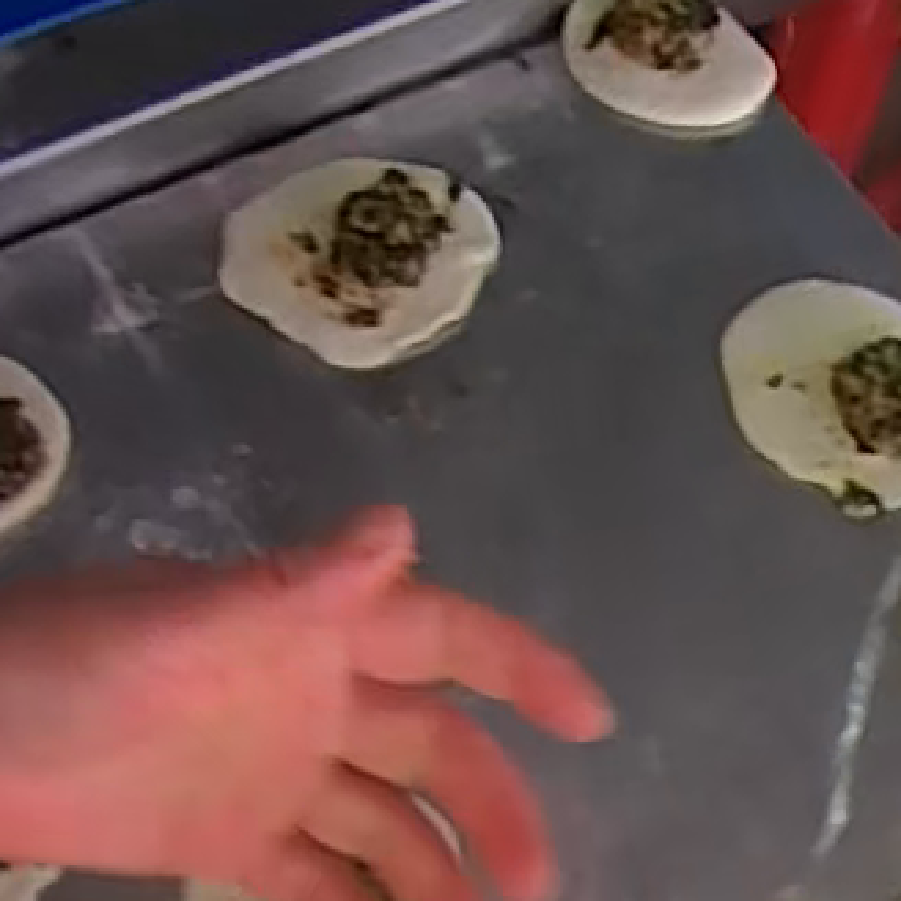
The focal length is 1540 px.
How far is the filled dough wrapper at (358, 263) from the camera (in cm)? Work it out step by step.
Endpoints: (218, 258), (499, 258)
Physical size ~ 10.8 cm
Apparent size = 499 - 218 = 281 px
Depth = focal length * physical size / apparent size = 1540 * 10.8 / 281 = 59.2 cm
